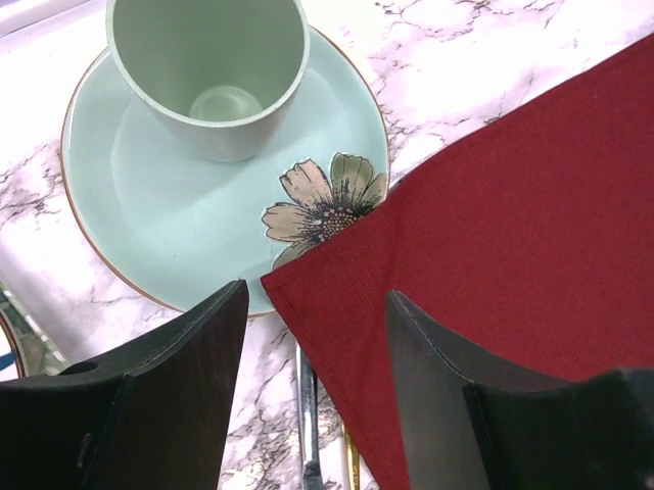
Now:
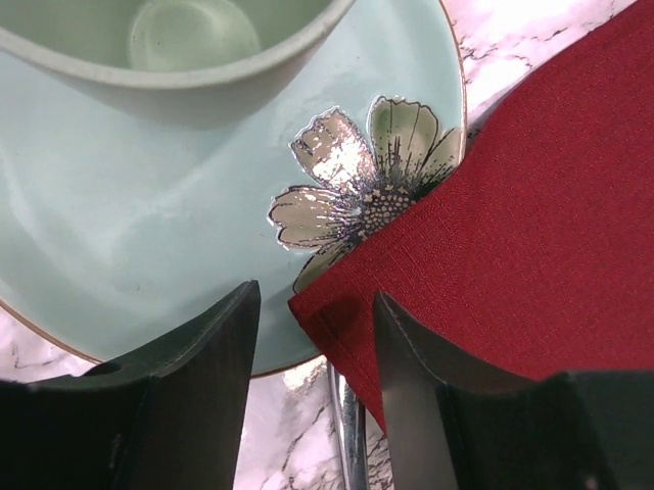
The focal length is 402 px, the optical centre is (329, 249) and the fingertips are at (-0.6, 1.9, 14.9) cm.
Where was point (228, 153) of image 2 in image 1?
[239, 180]
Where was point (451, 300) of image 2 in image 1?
[373, 295]
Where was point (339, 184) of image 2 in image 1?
[308, 204]
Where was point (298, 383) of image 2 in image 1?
[272, 337]
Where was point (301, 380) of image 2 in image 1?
[274, 335]
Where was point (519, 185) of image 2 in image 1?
[431, 224]
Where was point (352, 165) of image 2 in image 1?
[317, 193]
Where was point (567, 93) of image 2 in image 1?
[465, 165]
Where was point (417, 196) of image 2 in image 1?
[358, 214]
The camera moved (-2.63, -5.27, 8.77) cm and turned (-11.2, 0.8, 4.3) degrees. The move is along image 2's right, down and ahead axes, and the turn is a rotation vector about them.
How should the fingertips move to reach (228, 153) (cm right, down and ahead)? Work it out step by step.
Match in image 1: (239, 180)
Lens distortion: small
With the camera's turn undone = (239, 180) rotated by (11.2, -0.8, -4.3) degrees = (220, 103)
Shift in y = 103 - 153 = -50 px
Pixels from centre = 103 - 249 = -146 px
Depth = (focal length * move down - pixels from centre * move ahead) / shift = (402 * (-5.27) - (-146) * 8.77) / (-50) = (-2118.54 - (-1280.42)) / (-50) = -838.12 / (-50) = 16.8 cm
Right of the camera = (x - centre x) * depth / focal length = (228 - 329) * 16.8 / 402 = -4.2 cm
Down from the camera = (y - centre y) * depth / focal length = (153 - 249) * 16.8 / 402 = -4.0 cm
From the fingertips = (right, down, depth) - fingertips = (-4.2, -4.0, 16.8) - (-0.6, 1.9, 14.9) = (-3.6, -5.9, 1.9) cm
Would closing now pinch that exact spot? no
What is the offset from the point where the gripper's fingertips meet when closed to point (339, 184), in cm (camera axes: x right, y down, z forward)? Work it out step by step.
Match in image 1: (308, 204)
Lens distortion: small
With the camera's turn undone = (308, 204) rotated by (11.2, -0.8, -4.3) degrees = (295, 124)
Shift in y = 124 - 184 = -60 px
Pixels from centre = 124 - 249 = -125 px
Depth = (focal length * move down - pixels from centre * move ahead) / shift = (402 * (-5.27) - (-125) * 8.77) / (-60) = (-2118.54 - (-1096.25)) / (-60) = -1022.29 / (-60) = 17.0 cm
Right of the camera = (x - centre x) * depth / focal length = (339 - 329) * 17.0 / 402 = 0.4 cm
Down from the camera = (y - centre y) * depth / focal length = (184 - 249) * 17.0 / 402 = -2.7 cm
From the fingertips = (right, down, depth) - fingertips = (0.4, -2.7, 17.0) - (-0.6, 1.9, 14.9) = (1.0, -4.6, 2.1) cm
Would closing now pinch that exact spot? no
